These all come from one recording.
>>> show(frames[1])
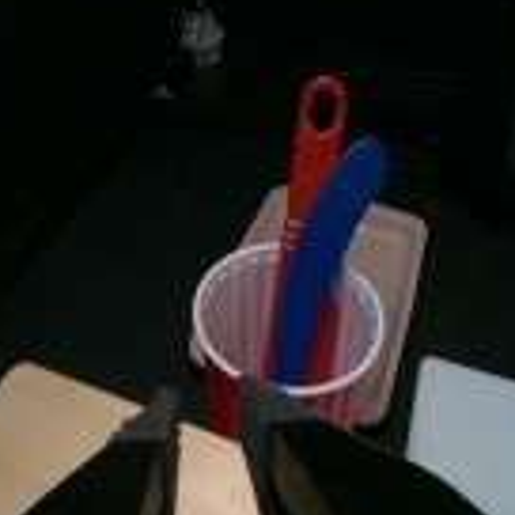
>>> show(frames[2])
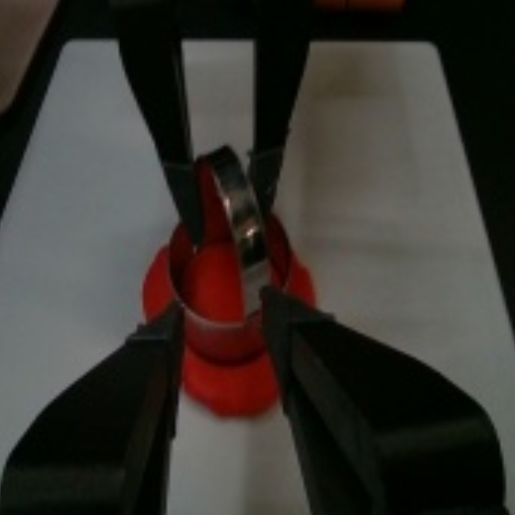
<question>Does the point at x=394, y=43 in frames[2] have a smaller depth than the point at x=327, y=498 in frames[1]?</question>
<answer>No</answer>
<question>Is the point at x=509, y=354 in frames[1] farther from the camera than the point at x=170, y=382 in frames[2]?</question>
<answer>Yes</answer>
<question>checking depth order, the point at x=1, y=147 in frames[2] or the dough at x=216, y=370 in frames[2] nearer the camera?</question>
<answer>The dough at x=216, y=370 in frames[2]</answer>
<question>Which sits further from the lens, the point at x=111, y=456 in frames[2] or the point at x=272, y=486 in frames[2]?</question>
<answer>The point at x=272, y=486 in frames[2]</answer>
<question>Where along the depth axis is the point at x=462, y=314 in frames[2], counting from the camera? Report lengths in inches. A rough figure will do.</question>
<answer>10in</answer>
